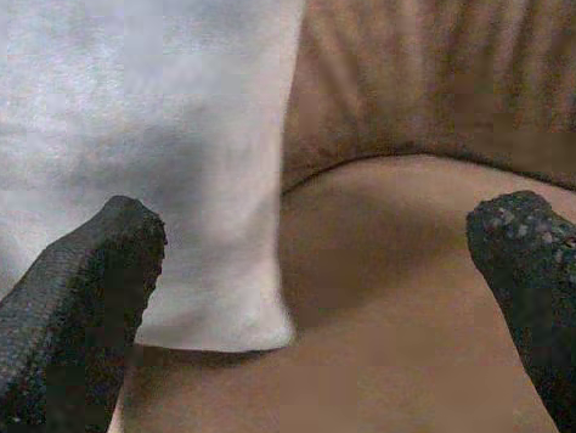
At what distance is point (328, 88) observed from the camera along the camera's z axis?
513 mm

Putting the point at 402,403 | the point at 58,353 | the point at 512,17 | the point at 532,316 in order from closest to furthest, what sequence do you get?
the point at 58,353 < the point at 532,316 < the point at 402,403 < the point at 512,17

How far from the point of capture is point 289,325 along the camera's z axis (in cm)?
44.4

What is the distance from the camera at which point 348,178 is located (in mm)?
579

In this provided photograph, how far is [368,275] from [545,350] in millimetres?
390

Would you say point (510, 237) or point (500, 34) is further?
point (500, 34)

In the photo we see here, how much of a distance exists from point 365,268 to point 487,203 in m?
0.379

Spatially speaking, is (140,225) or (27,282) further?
(140,225)

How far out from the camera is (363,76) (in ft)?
1.682

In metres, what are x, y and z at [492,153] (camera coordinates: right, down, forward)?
(0.231, -0.071, 0.548)

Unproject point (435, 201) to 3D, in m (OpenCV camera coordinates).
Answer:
(0.161, -0.017, 0.532)

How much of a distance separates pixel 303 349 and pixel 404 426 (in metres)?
0.099

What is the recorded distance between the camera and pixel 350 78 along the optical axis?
0.512 metres

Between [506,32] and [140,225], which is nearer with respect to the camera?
[140,225]

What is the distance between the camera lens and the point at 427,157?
59.0 cm

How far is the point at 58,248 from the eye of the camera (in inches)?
3.02

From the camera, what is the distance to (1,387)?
0.056 m

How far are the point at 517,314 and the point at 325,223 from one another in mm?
438

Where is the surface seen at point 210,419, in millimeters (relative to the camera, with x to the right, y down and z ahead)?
(-63, 166, 412)

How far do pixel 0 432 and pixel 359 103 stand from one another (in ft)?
1.677

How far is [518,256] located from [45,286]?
0.252ft

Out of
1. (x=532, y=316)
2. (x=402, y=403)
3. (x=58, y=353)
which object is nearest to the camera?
(x=58, y=353)

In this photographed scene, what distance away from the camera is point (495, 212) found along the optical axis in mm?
95
